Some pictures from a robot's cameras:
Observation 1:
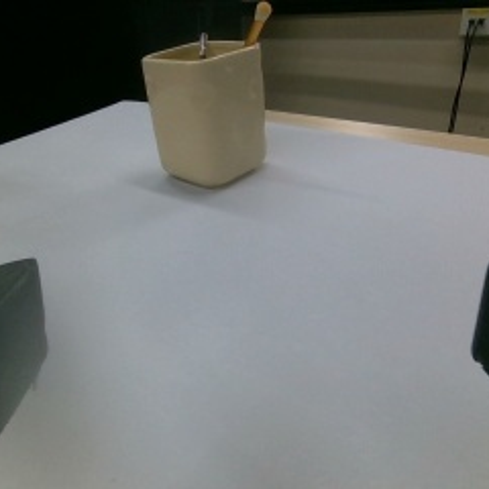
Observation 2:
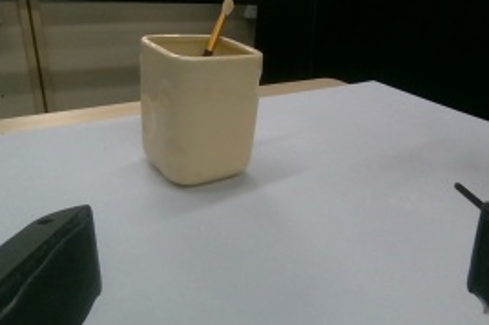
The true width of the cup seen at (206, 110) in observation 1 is 9.6 cm.
